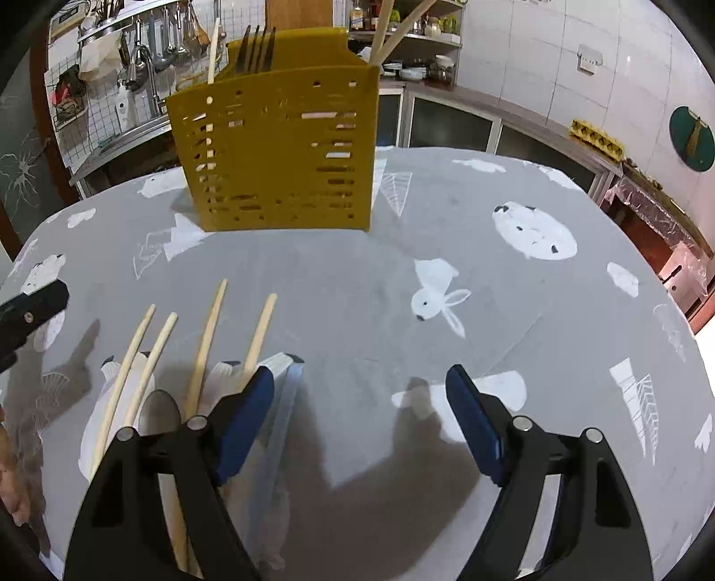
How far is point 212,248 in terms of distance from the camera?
19.8 centimetres

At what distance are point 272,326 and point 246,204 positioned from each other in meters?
0.107

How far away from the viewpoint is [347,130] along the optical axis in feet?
0.514

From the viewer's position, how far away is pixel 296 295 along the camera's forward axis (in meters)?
0.170

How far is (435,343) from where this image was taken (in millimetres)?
151

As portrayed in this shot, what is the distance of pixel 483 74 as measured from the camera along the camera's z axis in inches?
45.87

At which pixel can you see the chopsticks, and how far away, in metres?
(206, 340), 0.143 metres

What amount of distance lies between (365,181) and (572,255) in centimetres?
21.3

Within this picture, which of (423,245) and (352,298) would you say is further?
(423,245)

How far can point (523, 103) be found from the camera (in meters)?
1.105

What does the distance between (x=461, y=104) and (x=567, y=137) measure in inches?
19.52

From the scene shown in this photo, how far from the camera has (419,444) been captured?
114 millimetres

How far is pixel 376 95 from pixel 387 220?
0.106 metres

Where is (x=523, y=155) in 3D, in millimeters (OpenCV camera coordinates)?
(699, -586, 910)

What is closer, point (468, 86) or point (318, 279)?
point (318, 279)

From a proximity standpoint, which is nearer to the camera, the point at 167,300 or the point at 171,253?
the point at 167,300

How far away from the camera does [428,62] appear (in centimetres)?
128.9

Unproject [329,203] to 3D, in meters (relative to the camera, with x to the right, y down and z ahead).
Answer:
(-0.022, -0.069, 0.202)
